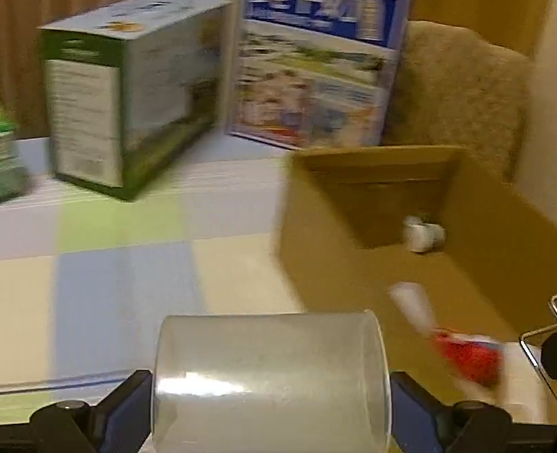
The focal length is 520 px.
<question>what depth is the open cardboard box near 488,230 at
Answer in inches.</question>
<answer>20.7 inches</answer>
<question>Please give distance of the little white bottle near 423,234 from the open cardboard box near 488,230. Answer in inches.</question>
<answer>3.2 inches</answer>
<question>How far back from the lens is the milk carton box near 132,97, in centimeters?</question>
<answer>53.6 centimeters</answer>
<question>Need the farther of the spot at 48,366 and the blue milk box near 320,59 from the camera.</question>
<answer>The blue milk box near 320,59</answer>
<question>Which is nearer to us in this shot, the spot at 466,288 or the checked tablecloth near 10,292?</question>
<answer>The checked tablecloth near 10,292</answer>
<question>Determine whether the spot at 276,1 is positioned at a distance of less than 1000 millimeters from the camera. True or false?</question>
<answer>True</answer>
